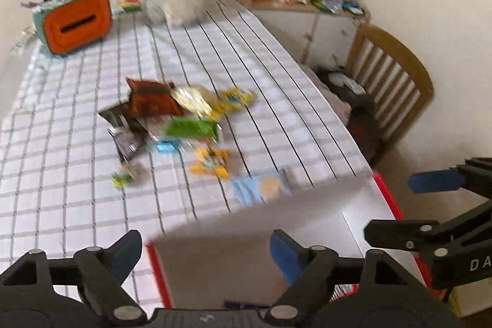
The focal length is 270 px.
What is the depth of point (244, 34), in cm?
66.1
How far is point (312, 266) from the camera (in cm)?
8.3
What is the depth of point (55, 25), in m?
0.494
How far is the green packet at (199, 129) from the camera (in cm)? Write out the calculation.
Physical size ≈ 8.4 cm
Endpoints: (166, 126), (218, 131)
Apparent size = sqrt((218 - 166)^2 + (131 - 126)^2) = 52 px
Depth = focal length * physical size / apparent size = 270 * 8.4 / 52 = 43.6 cm
